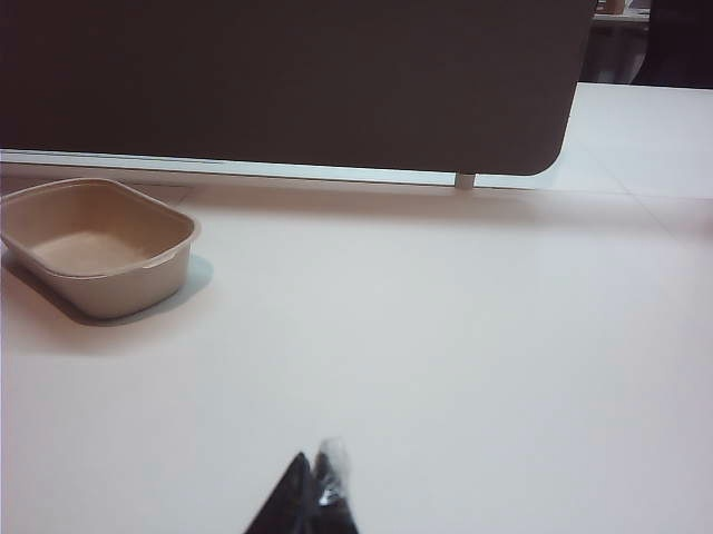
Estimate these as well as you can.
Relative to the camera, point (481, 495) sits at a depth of 257 millimetres.
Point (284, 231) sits 502 millimetres from the camera.
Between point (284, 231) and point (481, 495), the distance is 319 millimetres.
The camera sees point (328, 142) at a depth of 590 millimetres.
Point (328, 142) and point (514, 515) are 447 millimetres apart.
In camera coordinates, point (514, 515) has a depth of 248 millimetres.
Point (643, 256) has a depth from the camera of 485 millimetres.
